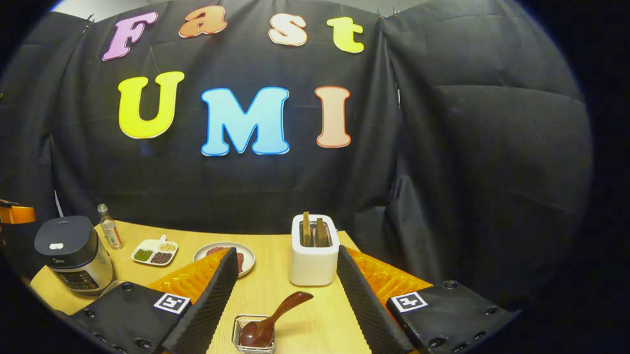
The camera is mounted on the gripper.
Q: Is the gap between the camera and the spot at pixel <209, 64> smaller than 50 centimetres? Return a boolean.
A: false
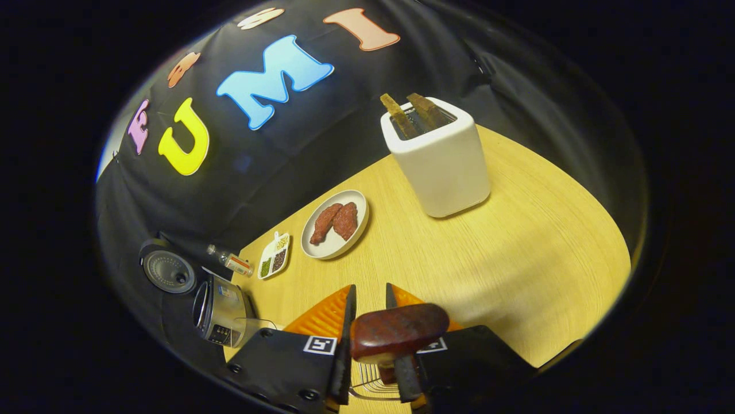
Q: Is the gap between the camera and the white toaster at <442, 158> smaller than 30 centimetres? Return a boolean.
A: true
